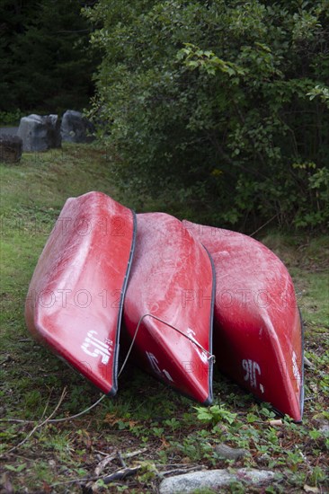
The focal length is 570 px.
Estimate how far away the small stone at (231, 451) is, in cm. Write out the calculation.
Edges: (215, 448), (248, 456)
True span ≈ 16.8 cm
Span in the image = √((248 − 215)² + (456 − 448)²) = 34 px
Distance from the camera = focal length × true span ÷ span in the image = 570 × 16.8 ÷ 34 = 281.6 cm
